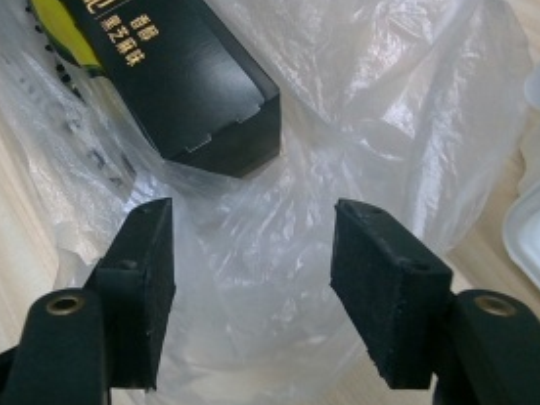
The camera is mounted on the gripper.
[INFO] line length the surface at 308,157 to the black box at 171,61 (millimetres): 75
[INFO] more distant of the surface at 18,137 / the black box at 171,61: surface at 18,137
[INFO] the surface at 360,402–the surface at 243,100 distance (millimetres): 126
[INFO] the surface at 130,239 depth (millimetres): 80
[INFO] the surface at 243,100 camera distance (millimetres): 166
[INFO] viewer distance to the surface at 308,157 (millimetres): 202
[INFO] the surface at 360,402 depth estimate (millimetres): 169
